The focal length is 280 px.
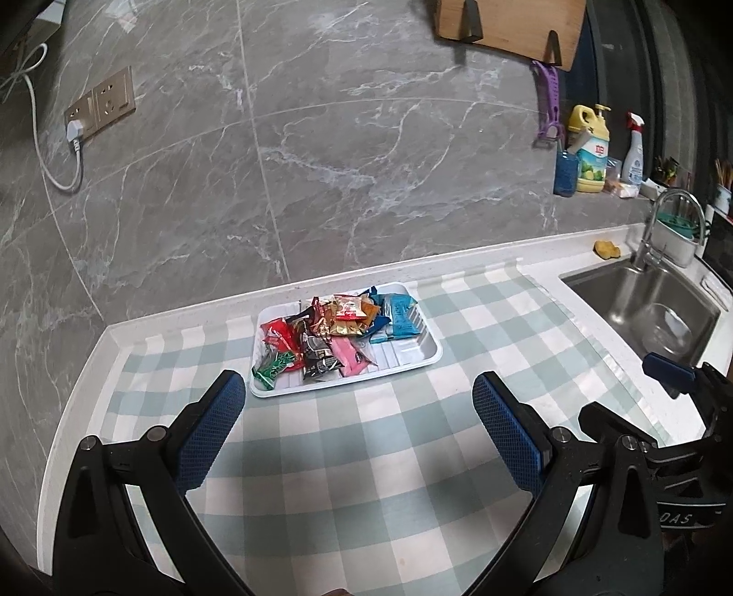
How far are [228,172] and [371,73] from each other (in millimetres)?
269

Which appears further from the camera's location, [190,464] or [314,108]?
[314,108]

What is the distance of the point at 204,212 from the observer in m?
0.41

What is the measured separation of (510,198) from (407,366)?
1.345 feet

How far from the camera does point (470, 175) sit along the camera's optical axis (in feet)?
1.52

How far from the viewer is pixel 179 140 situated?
0.33 metres

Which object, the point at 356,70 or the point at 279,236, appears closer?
the point at 356,70

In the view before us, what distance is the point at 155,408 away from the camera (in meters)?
0.36

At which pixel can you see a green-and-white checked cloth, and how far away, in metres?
(367, 482), 0.271 metres

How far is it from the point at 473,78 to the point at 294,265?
1.554 ft

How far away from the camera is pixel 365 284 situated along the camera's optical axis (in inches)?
20.87

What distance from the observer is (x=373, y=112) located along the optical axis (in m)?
0.37

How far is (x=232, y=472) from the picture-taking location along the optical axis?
28.3 cm

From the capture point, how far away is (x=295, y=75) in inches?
12.50

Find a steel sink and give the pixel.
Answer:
[642,312]

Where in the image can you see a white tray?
[412,355]

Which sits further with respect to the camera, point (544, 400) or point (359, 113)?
point (359, 113)

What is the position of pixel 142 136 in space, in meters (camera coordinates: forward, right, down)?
(0.300, -0.344, -0.254)

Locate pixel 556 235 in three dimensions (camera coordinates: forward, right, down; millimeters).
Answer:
(585, 506, -153)

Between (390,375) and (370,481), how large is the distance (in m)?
0.16
